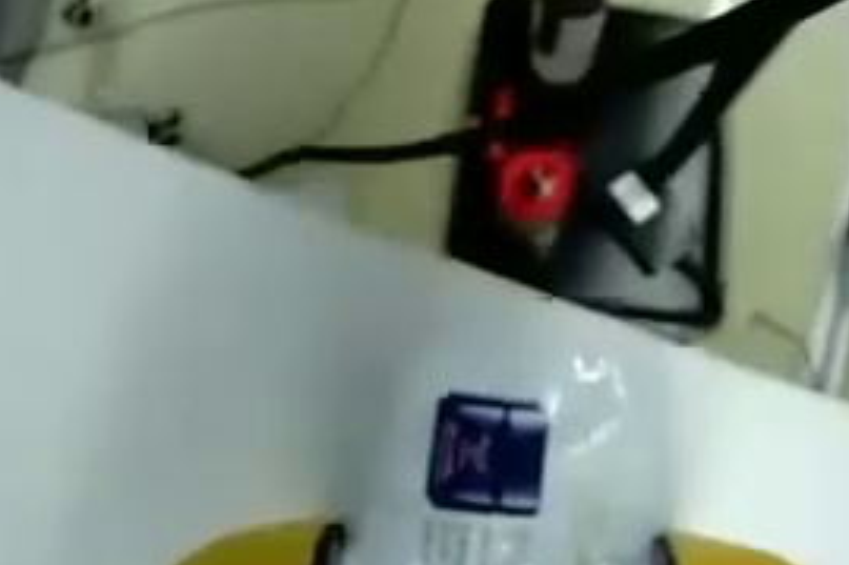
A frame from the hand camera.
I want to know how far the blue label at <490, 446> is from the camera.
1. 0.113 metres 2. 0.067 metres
1.
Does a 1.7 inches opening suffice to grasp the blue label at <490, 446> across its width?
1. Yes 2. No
1.
